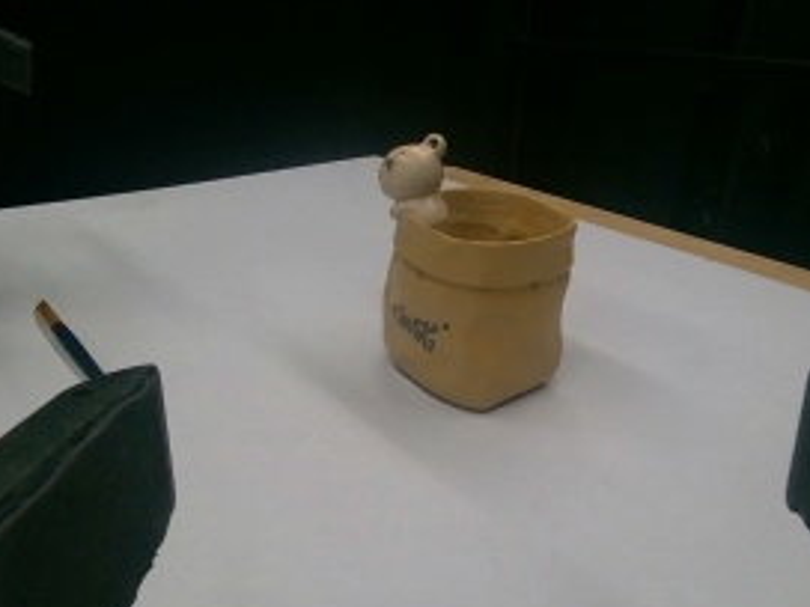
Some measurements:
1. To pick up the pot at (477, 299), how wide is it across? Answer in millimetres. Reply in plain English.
About 77 millimeters, judging by the image.
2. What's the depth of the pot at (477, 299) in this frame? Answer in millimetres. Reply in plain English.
It's 252 millimeters away.
